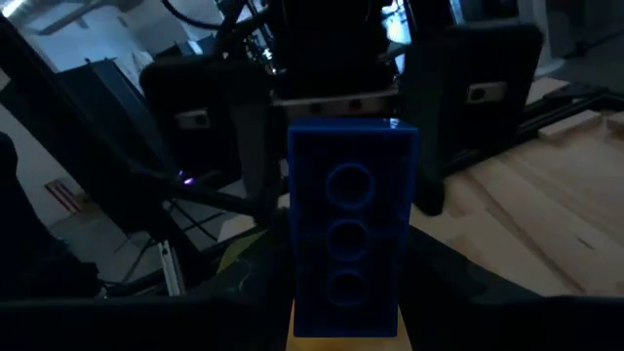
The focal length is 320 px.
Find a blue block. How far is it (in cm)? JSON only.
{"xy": [352, 154], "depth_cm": 7.7}
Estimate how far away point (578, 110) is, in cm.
48.5
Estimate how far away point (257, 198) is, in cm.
9.8
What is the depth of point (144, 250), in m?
2.965
